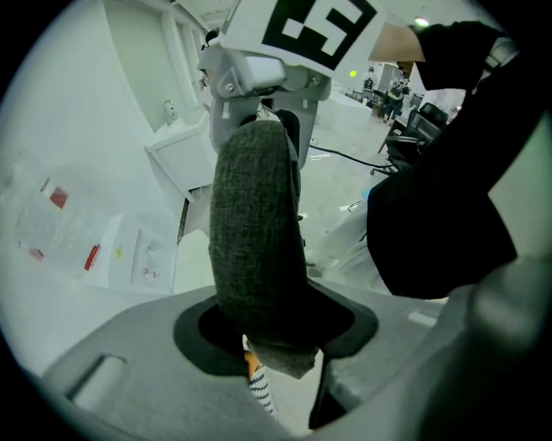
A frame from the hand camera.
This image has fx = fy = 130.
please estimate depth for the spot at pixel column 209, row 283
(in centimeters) 63.3 cm.
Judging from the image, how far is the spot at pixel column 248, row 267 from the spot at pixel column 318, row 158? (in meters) 2.025 m.
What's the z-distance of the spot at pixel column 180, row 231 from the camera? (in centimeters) 119.7 cm.
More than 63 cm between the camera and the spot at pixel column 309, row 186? Yes.
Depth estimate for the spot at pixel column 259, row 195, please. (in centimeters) 6.7 cm.
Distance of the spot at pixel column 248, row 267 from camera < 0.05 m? No.
